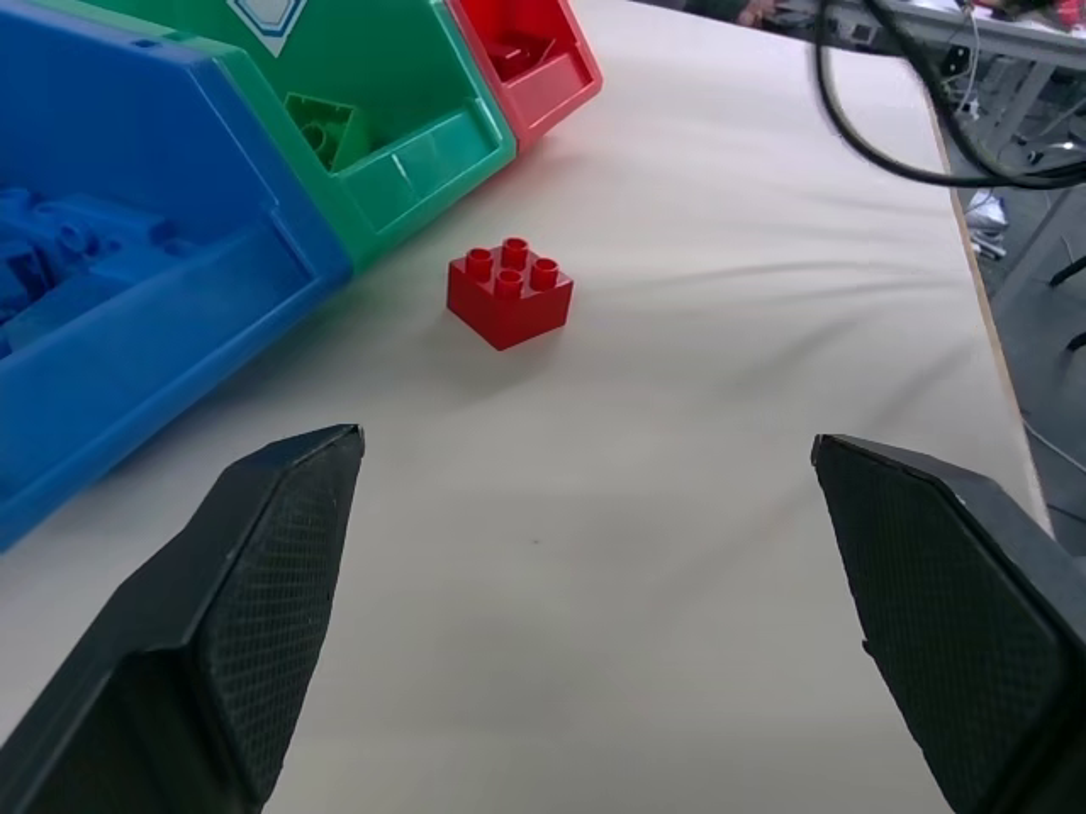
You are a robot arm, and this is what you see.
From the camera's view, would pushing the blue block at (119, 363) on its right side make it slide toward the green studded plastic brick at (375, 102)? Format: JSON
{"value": "no"}
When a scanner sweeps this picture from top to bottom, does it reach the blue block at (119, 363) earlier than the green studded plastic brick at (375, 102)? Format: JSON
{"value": "no"}
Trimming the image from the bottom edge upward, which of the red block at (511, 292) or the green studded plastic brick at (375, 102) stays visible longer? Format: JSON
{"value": "the green studded plastic brick"}
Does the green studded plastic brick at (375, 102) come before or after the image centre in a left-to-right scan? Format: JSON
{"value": "before"}
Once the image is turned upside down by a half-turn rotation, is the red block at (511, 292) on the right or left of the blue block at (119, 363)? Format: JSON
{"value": "left"}
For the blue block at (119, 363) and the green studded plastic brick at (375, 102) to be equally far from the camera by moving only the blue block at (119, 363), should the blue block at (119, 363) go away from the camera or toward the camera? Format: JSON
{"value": "away from the camera"}
